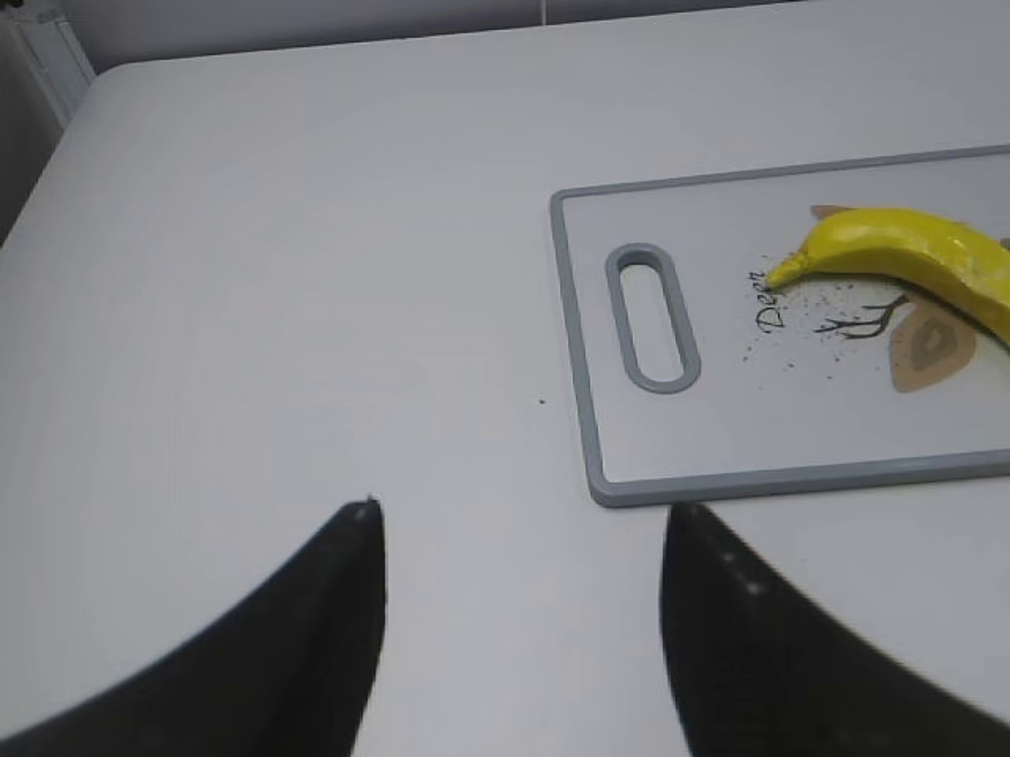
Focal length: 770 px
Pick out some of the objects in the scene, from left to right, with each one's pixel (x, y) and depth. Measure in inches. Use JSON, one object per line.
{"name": "gray cutting board", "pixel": [692, 380], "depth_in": 16.0}
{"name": "yellow banana", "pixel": [952, 261], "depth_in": 16.1}

